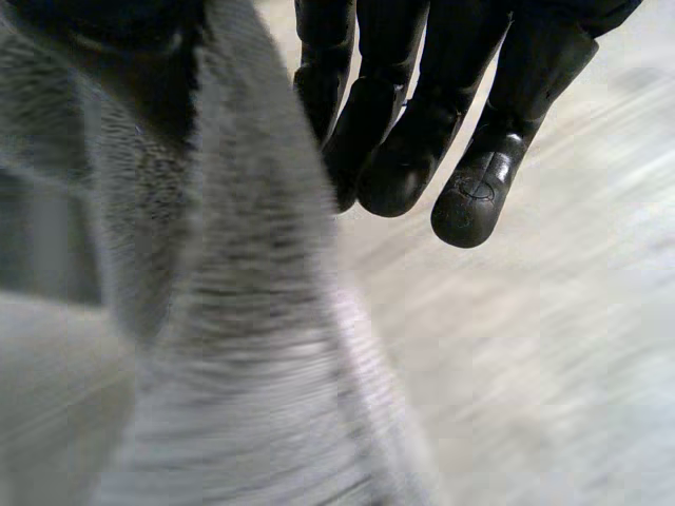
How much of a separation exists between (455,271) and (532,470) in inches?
9.53

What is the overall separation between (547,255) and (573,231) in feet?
0.175

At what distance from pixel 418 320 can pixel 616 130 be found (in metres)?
0.429

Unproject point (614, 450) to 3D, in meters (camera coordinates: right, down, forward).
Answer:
(0.305, 0.219, 0.447)

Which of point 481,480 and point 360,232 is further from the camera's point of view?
point 360,232

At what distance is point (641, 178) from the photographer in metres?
0.583

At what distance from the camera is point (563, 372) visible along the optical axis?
0.486 m

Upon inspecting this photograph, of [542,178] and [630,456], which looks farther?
[542,178]

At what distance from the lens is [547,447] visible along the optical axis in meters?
0.455

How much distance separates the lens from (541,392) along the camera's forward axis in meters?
0.479

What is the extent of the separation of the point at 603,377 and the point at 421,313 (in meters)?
0.220

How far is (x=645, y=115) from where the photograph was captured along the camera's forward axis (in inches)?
24.67

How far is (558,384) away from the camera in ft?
1.580

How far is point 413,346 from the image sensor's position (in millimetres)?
515

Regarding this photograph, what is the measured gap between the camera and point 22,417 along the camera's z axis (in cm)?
50.5

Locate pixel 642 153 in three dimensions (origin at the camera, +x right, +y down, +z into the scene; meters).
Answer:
(0.451, -0.140, 0.600)

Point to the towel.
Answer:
(232, 348)

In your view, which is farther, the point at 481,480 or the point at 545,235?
the point at 545,235
